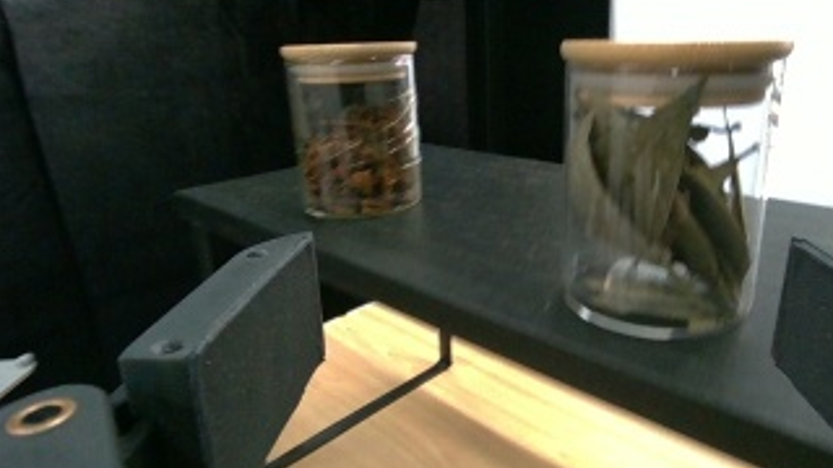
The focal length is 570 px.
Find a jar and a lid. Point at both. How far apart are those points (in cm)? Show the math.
Jar: pixel (670, 107), depth ~ 14.9 cm
Lid: pixel (298, 55), depth ~ 27.1 cm
Offset in the image plane ~ 15.0 cm
Depth offset = 27.1 - 14.9 = 12.2 cm
Straight-line distance = sqrt(offset in the image plane**2 + depth offset**2) = sqrt(15.0**2 + 12.2**2) = 19.3 cm
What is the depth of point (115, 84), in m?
1.047
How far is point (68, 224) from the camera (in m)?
1.041
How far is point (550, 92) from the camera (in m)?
1.615
